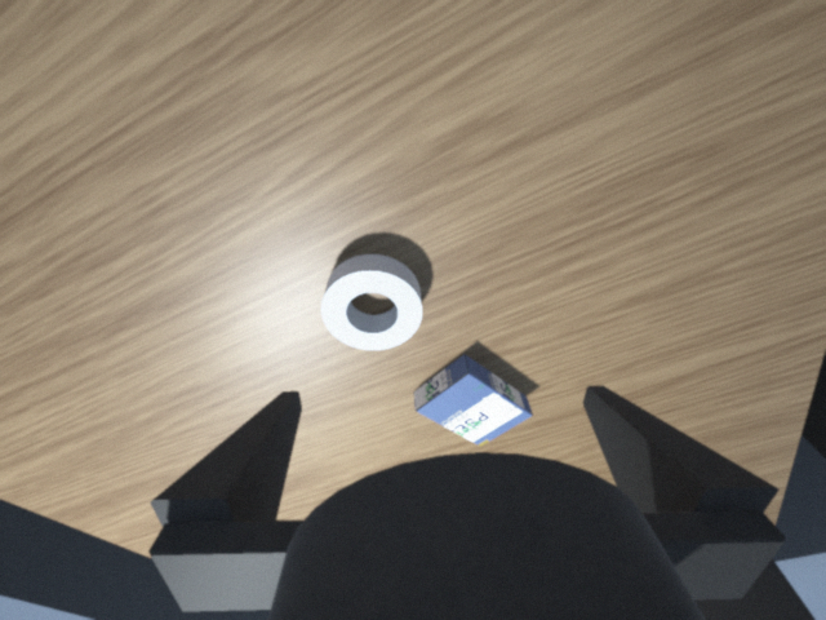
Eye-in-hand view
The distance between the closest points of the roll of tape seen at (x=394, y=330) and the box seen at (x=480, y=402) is 53 millimeters.
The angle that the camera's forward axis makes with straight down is 38 degrees.
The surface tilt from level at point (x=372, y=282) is 0 degrees.
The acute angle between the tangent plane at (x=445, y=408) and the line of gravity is 90 degrees.
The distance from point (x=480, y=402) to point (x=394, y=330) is 97 millimeters.
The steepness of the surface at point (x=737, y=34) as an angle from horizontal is 0 degrees.
